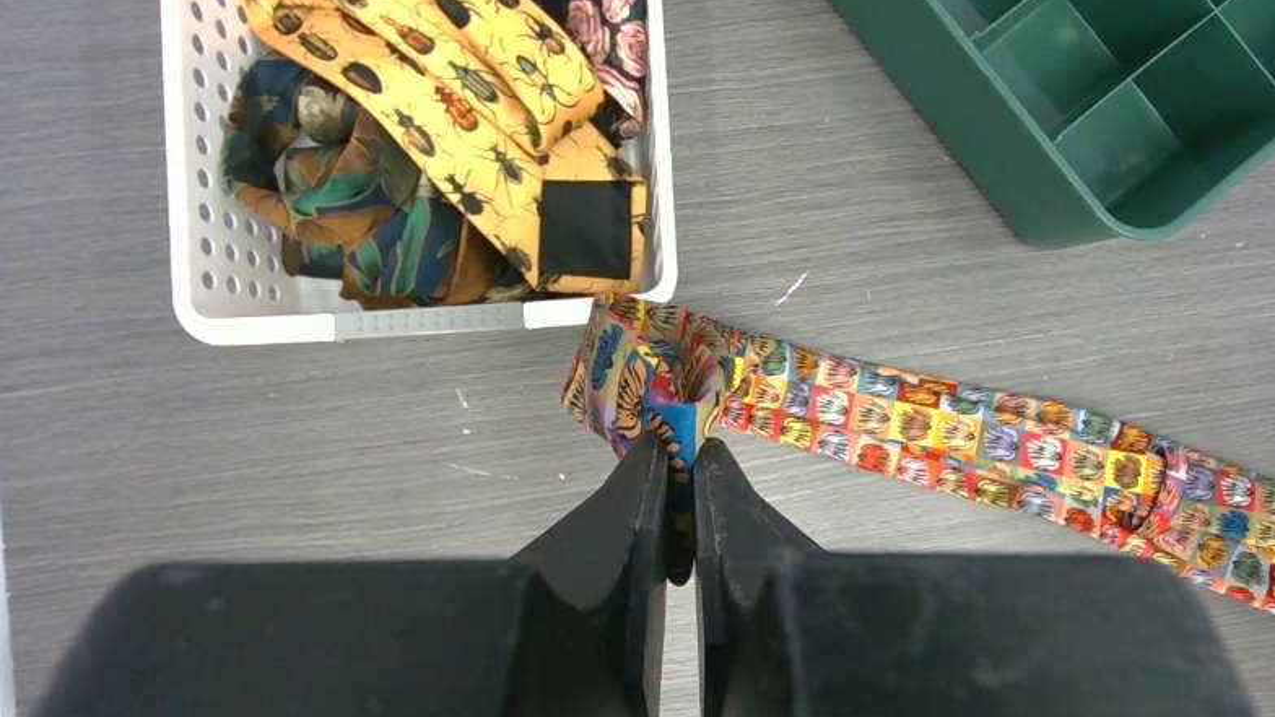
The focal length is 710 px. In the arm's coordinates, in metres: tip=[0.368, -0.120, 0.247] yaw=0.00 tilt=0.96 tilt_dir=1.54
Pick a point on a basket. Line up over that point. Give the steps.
Basket: pixel (195, 210)
Where the gripper would land: (674, 444)
Offset right in the image ≈ -0.200 m
Offset up in the image ≈ 0.093 m
Image right, in the arm's axes = (cos(yaw), sin(yaw)) = (cos(0.00), sin(0.00)) = (1.000, 0.000)
Image up, in the arm's axes = (-sin(yaw), cos(yaw)) = (0.000, 1.000)
Move = offset right * image right + offset up * image up = -0.200 * (1.000, 0.000) + 0.093 * (0.000, 1.000) = (-0.200, 0.093) m
New position = tip + move = (0.368, -0.120) + (-0.200, 0.093) = (0.168, -0.027) m
Distance to move = sqrt((-0.200)^2 + 0.093^2) = 0.221 m
Lined up already (within 0.02 m)? 0.221 >= 0.02, so no
